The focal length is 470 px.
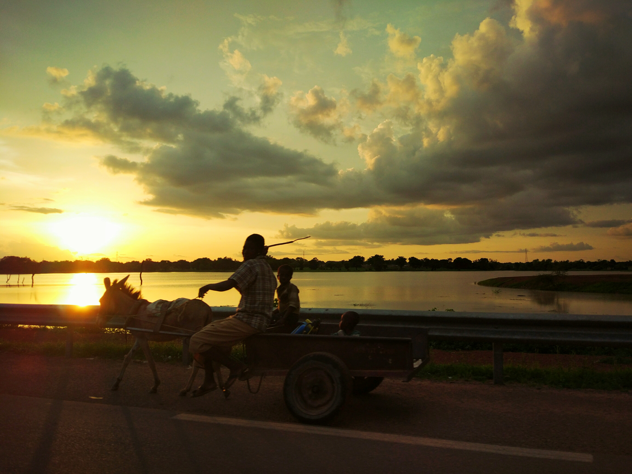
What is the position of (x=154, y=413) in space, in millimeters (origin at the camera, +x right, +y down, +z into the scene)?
(-1841, 2021, 5344)

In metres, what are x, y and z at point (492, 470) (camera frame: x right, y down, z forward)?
(1.40, 1.85, 3.71)

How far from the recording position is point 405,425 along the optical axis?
16.5 feet

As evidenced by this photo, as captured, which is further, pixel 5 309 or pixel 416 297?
pixel 416 297

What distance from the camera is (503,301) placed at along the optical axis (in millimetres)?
50281

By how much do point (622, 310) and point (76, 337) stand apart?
125ft

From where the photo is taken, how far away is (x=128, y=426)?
4.90 m

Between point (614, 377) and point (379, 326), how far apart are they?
3.62 meters

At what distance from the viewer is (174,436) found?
453 cm

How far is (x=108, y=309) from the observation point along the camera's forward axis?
703 centimetres

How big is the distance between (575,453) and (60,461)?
4.43 m

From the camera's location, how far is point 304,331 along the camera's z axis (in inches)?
234

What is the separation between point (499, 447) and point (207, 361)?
10.7ft

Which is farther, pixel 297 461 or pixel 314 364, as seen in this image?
pixel 314 364

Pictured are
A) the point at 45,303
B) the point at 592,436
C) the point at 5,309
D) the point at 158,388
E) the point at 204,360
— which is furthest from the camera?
the point at 45,303

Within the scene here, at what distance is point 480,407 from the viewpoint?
564cm

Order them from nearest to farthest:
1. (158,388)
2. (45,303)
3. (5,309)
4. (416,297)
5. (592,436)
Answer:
(592,436)
(158,388)
(5,309)
(45,303)
(416,297)

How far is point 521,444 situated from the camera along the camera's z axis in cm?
435

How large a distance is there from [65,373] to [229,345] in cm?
398

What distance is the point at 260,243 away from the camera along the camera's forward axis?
18.6ft

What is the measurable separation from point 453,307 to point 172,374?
35435 mm

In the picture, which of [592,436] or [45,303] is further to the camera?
[45,303]

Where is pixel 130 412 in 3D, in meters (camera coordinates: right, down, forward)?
(-2.15, 2.04, 5.43)
